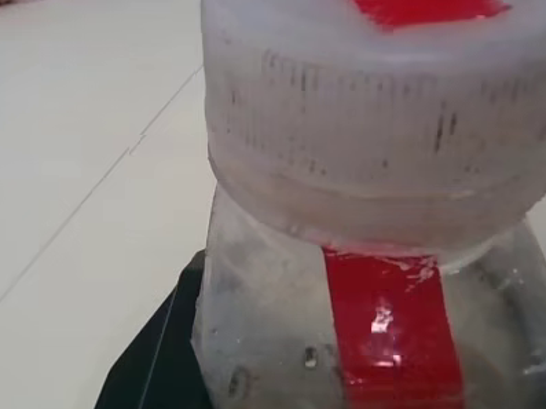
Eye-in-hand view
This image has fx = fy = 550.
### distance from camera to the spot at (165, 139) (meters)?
That's 0.367 m.

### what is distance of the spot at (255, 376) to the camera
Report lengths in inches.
Maybe 2.3 in.

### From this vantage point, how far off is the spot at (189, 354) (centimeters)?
Its depth is about 6.5 cm.

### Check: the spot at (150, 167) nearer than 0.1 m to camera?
No.

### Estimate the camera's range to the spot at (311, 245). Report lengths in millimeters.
It's about 60 mm away.

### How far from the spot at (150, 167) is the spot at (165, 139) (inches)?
Somewhere around 1.3 in.

